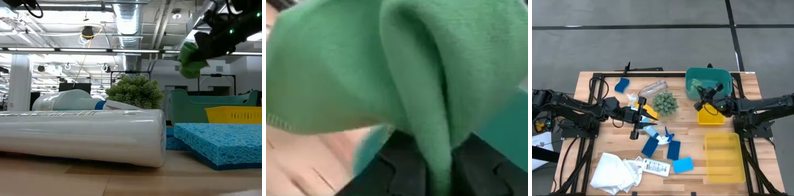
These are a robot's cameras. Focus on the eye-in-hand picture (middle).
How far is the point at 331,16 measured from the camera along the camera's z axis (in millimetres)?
99

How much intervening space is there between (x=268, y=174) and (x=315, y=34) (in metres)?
0.255

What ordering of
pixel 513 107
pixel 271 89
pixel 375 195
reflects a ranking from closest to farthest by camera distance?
pixel 375 195, pixel 271 89, pixel 513 107

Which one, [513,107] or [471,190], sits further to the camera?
[513,107]

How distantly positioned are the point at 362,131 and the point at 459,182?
1.040 ft

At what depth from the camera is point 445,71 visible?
0.290 ft

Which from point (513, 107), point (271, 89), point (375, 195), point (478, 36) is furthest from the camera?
point (513, 107)

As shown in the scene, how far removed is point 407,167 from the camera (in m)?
0.072

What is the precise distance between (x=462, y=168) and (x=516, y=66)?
0.034m

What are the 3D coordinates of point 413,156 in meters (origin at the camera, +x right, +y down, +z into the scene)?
(0.004, 0.012, 0.077)

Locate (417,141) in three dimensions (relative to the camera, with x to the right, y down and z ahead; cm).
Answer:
(0.5, 1.0, 8.4)

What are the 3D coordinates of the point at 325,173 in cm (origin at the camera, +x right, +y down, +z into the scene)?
(-6.6, 6.9, 33.7)

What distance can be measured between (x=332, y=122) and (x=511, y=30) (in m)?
0.057

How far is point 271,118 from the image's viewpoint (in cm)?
11.3

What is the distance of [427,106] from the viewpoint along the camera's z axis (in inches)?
3.41

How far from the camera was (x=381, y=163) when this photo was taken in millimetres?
74

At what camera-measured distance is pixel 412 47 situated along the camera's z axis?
8.6cm

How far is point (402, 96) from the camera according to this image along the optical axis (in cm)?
9.0

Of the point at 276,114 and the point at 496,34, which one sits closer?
the point at 496,34

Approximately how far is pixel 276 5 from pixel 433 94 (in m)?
0.481

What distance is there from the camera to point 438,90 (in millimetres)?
88

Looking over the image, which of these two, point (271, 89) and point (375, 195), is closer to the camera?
point (375, 195)
